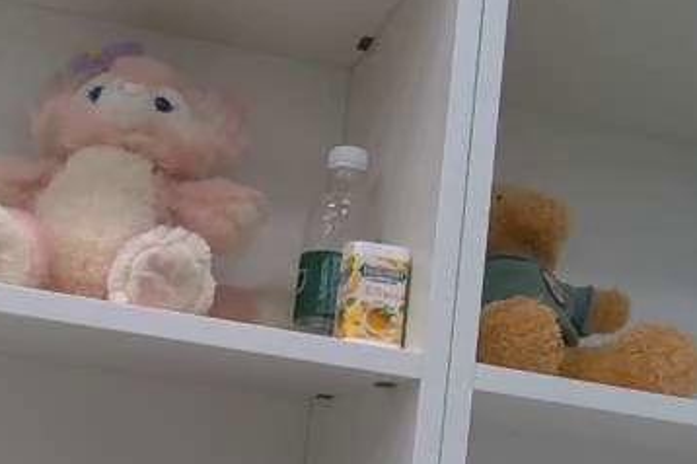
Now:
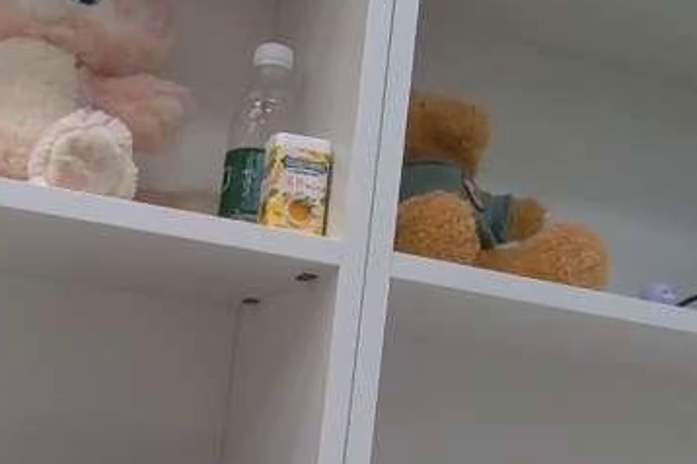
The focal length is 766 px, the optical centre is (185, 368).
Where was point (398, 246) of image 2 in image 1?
[480, 358]
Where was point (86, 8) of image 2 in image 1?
[163, 115]
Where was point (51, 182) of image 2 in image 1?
[131, 298]
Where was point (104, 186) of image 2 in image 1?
[183, 299]
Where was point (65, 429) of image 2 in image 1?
out of view
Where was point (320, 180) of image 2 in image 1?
[398, 288]
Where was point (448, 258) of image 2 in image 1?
[532, 367]
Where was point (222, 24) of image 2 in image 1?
[294, 118]
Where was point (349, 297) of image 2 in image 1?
[430, 409]
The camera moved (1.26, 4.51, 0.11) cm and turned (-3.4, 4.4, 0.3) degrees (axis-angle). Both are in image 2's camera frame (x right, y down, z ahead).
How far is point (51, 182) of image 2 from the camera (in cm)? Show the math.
In image 1: (131, 298)
Lens distortion: small
Corrected for the turn = (131, 298) rotated by (3.4, -4.4, -0.3) degrees = (70, 251)
Disparity in y = 251 - 182 = 69 px
Pixels from centre = 251 - 368 = -117 px
Depth = (focal length * move down - pixels from centre * move ahead) / disparity = (766 * 4.51 - (-117) * 0.11) / 69 = (3454.66 - (-12.87)) / 69 = 3467.53 / 69 = 50.3 cm
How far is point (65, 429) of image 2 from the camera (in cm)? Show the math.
In image 1: out of view, so can't triangulate
Depth ≈ 70.5 cm
